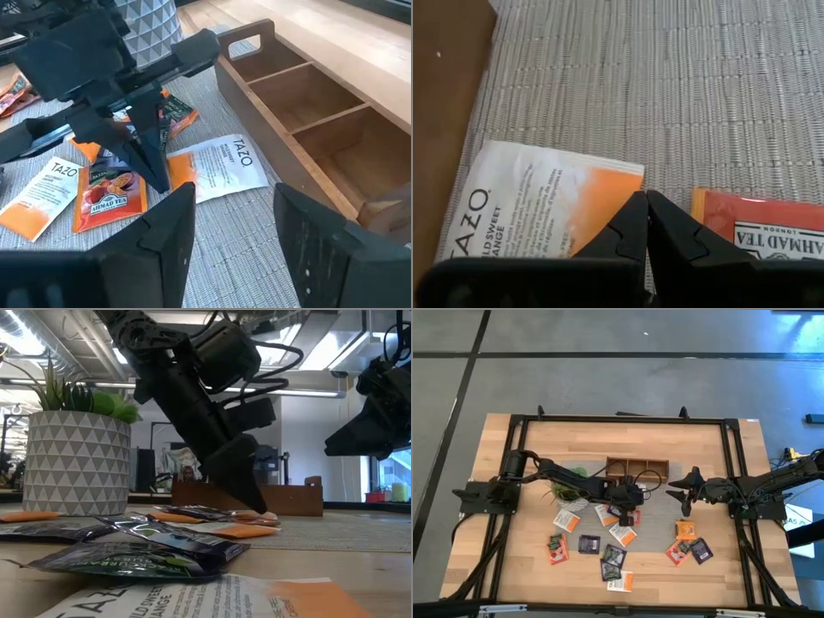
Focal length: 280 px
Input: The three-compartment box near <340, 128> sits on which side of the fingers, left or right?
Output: right
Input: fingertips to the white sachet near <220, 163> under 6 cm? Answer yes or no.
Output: no
